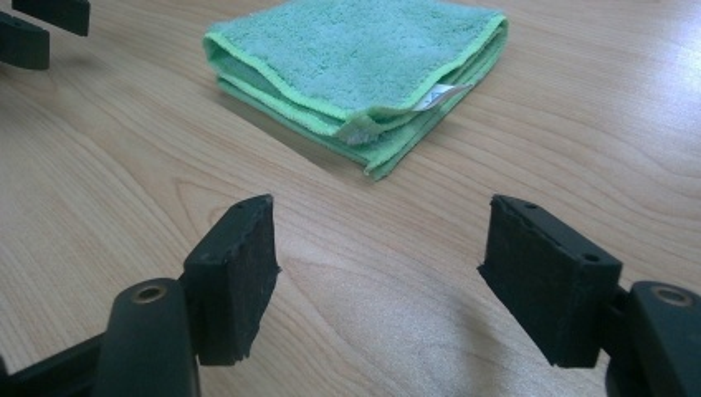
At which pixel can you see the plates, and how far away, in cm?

I don't see the plates anywhere in the frame.

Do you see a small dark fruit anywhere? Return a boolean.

False

Estimate the distance from the camera to point (488, 356). (Unit: cm)

It's about 10.8 centimeters away.

Order the towel near (356, 58) and point (394, 141) by distance to the camera: which is closest?

Pretty sure it's point (394, 141).

So how far away from us is point (597, 202) in this picture in cm?

Roughly 13.9 centimeters.

